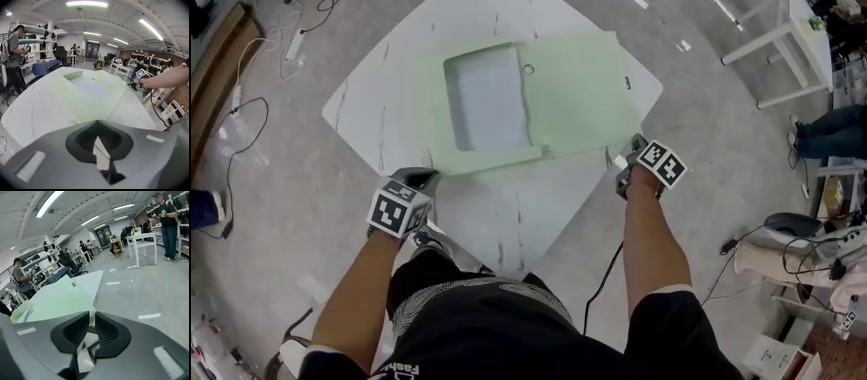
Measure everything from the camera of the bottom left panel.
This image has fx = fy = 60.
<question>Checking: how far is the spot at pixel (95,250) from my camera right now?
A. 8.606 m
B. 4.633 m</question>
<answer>B.</answer>
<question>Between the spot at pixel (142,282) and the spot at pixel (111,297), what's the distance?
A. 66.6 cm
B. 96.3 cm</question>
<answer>A.</answer>
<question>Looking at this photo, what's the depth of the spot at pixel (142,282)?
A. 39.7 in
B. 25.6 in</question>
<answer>A.</answer>
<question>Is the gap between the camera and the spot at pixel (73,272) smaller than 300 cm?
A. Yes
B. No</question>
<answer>A.</answer>
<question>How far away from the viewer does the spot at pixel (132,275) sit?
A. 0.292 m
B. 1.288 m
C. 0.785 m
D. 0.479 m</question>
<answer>B.</answer>
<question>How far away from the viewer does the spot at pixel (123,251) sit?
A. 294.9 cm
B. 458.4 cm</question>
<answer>A.</answer>
